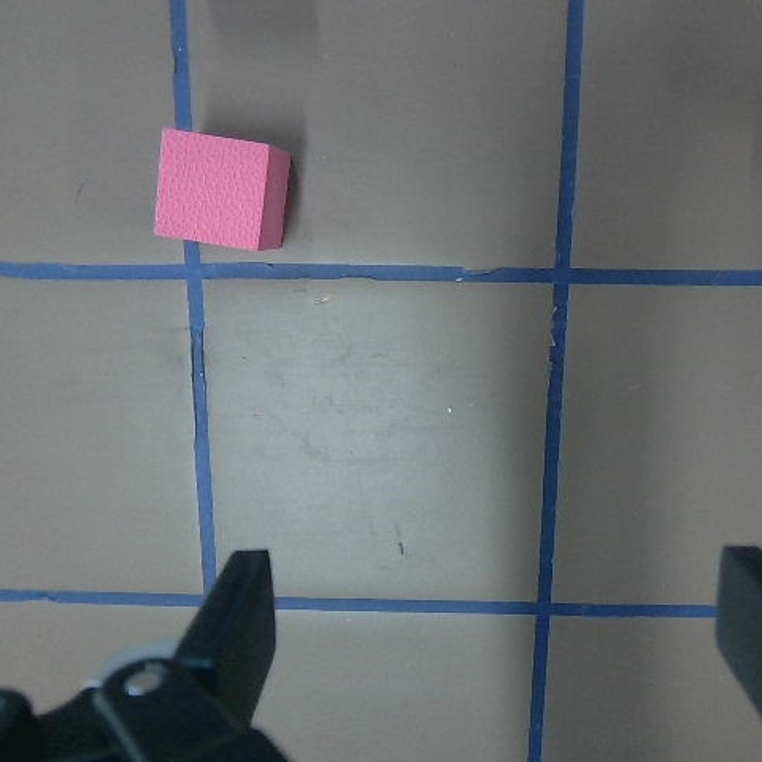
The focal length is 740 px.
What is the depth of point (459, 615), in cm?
54.3
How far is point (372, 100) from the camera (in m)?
0.46
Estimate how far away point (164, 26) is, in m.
0.46
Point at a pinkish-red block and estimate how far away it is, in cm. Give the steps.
Location: (223, 186)
Edges: (159, 181), (285, 201)
Size in pixels = sqrt((285 - 159)^2 + (201 - 181)^2) = 128 px
Real size: about 7.3 cm
Distance from the camera = focal length * real size / size in pixels = 740 * 7.3 / 128 = 42.2 cm
